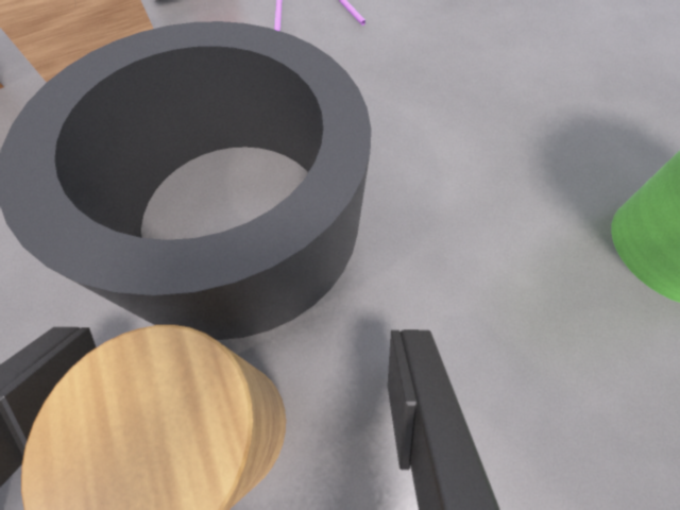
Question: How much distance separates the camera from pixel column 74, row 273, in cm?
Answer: approximately 7.8 cm

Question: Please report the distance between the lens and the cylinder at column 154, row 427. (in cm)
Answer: approximately 5.9 cm

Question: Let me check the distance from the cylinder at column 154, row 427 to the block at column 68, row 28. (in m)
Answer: approximately 0.161 m

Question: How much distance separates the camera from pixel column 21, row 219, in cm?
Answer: approximately 8.4 cm

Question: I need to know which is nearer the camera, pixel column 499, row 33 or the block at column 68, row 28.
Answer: the block at column 68, row 28

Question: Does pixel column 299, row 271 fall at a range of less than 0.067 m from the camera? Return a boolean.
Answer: false

